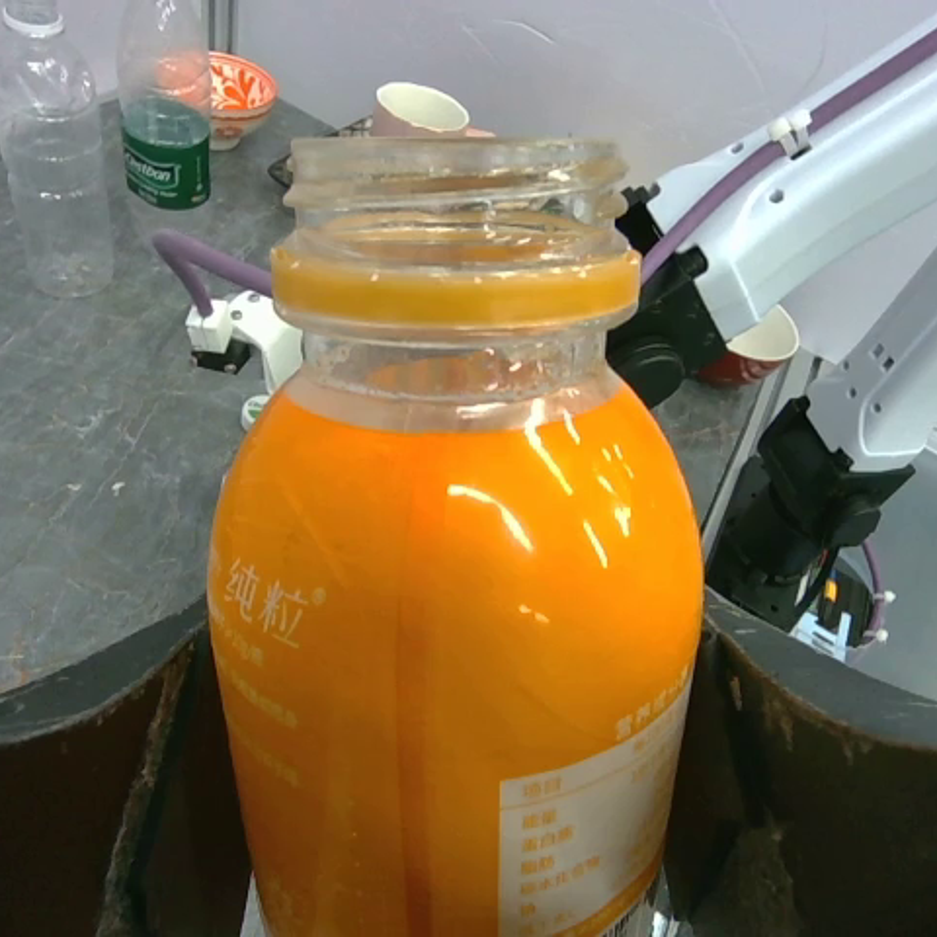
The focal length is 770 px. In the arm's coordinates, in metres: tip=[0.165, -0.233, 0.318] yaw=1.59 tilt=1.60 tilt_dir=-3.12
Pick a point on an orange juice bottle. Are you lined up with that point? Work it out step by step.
Orange juice bottle: at (455, 574)
Spot straight below the gripper: (319, 908)
Error right in the image ≈ -0.016 m, after correcting for the viewing angle (in raw pixels, the point is right of the landing spot)
Error up in the image ≈ -0.046 m, after correcting for the viewing angle (in raw pixels, the point is above the landing spot)
Image right, in the arm's axes = (cos(yaw), sin(yaw)) = (cos(1.59), sin(1.59)) = (-0.019, 1.000)
Image up, in the arm's axes = (-sin(yaw), cos(yaw)) = (-1.000, -0.019)
Move = error right × image right + error up × image up = -0.016 × (-0.019, 1.000) + (-0.046) × (-1.000, -0.019) = (0.046, -0.015) m
New position = tip + move = (0.165, -0.233) + (0.046, -0.015) = (0.211, -0.248) m
Length of the move = √(0.046² + (-0.015)²) = 0.048 m
Lined up (within 0.02 m)? 0.048 ≥ 0.02, so no
